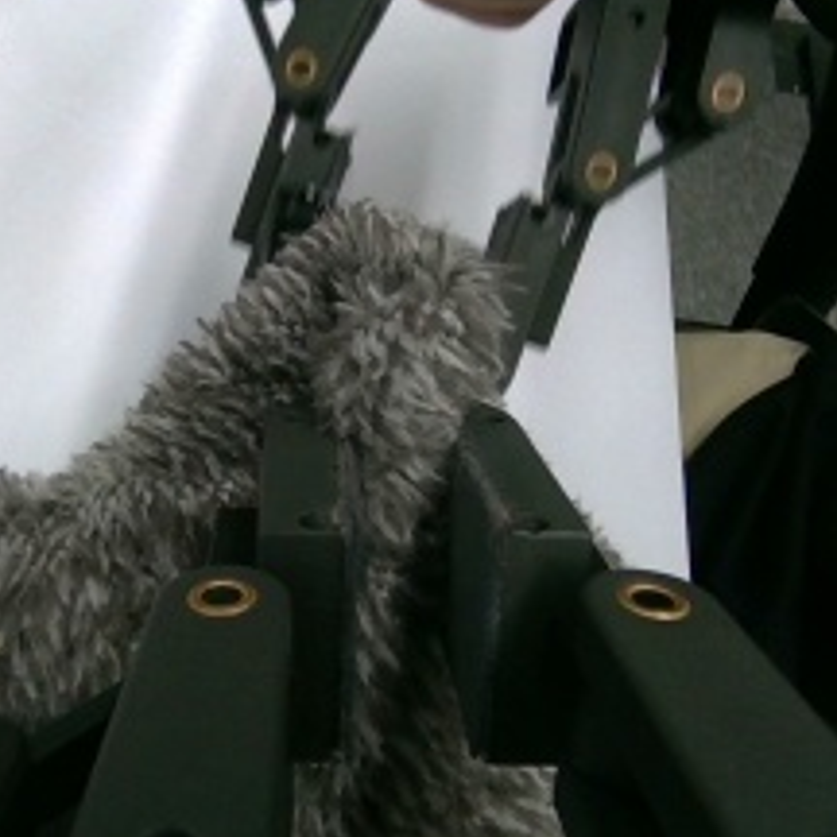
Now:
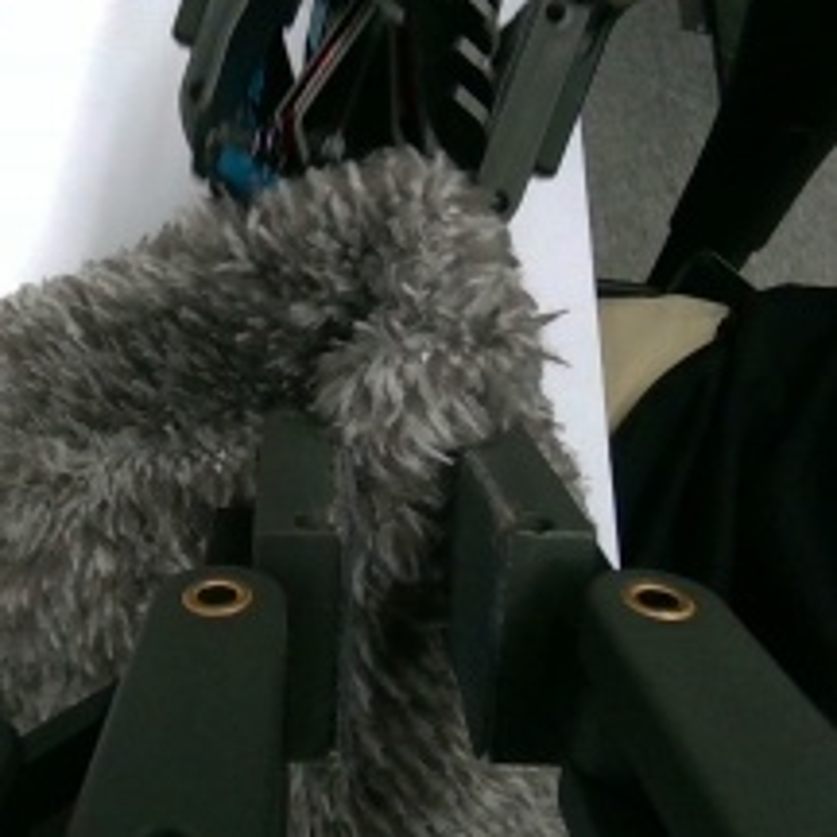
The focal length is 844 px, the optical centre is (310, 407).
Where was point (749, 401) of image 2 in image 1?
[823, 430]
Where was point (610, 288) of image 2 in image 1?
[690, 326]
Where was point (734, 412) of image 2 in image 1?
[807, 439]
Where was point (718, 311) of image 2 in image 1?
[798, 349]
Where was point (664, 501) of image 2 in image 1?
[736, 520]
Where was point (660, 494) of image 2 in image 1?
[733, 513]
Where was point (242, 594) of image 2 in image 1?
on the gripper
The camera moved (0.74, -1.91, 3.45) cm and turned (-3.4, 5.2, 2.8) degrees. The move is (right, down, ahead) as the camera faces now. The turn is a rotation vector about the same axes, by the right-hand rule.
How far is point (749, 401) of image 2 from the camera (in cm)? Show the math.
Same point in image 1: (823, 430)
Lens distortion: small
With the camera's turn undone = (823, 430) rotated by (3.4, -5.2, -2.8) degrees = (723, 358)
Disparity in y = 358 − 401 = -43 px
Pixels from centre = 358 − 407 = -49 px
Depth = (focal length × move down − pixels from centre × move ahead) ÷ disparity = (844 × (-1.91) − (-49) × 3.45) ÷ (-43) = (-1612.04 − (-169.05)) ÷ (-43) = -1442.99 ÷ (-43) = 33.6 cm
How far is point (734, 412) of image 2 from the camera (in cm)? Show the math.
Same point in image 1: (807, 439)
Lens distortion: small
With the camera's turn undone = (807, 439) rotated by (3.4, -5.2, -2.8) degrees = (709, 367)
Disparity in y = 367 − 412 = -45 px
Pixels from centre = 367 − 407 = -40 px
Depth = (focal length × move down − pixels from centre × move ahead) ÷ disparity = (844 × (-1.91) − (-40) × 3.45) ÷ (-45) = (-1612.04 − (-138)) ÷ (-45) = -1474.04 ÷ (-45) = 32.8 cm
